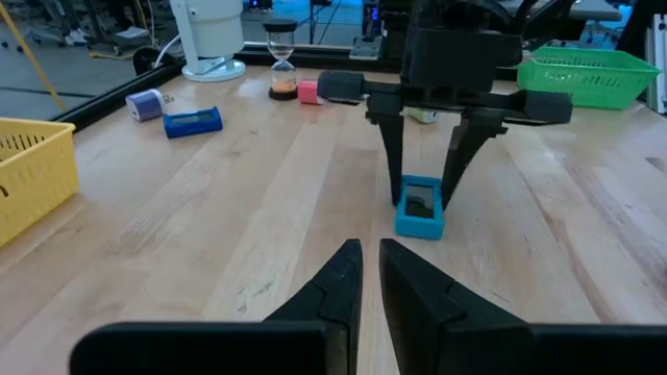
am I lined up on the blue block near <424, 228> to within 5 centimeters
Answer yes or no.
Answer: no
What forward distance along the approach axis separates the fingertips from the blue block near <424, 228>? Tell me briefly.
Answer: Around 12.8 centimeters forward.
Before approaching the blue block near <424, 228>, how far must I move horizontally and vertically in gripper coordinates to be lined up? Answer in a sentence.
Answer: It's 5.5 centimeters right and 5.6 centimeters down in the gripper's frame.
